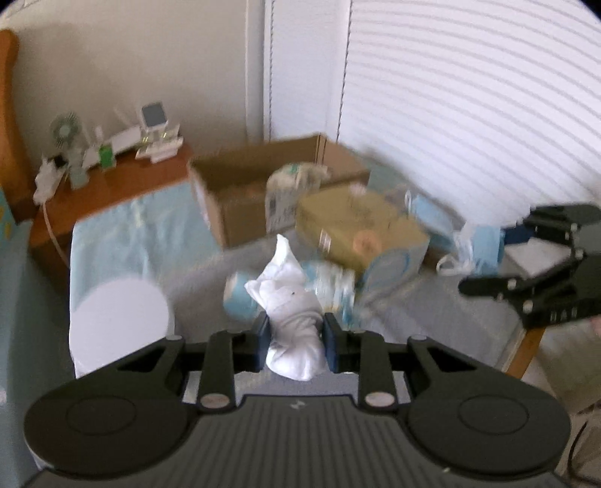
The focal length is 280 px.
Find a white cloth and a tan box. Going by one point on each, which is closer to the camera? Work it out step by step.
White cloth: at (297, 354), depth ~ 13.0 cm
Tan box: at (357, 229), depth ~ 28.3 cm
Compare the depths: 13.0 < 28.3
Closer: white cloth
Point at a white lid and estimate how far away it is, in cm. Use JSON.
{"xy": [124, 315], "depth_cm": 18.6}
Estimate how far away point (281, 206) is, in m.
0.336
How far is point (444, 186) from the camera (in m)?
0.438
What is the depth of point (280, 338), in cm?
13.4
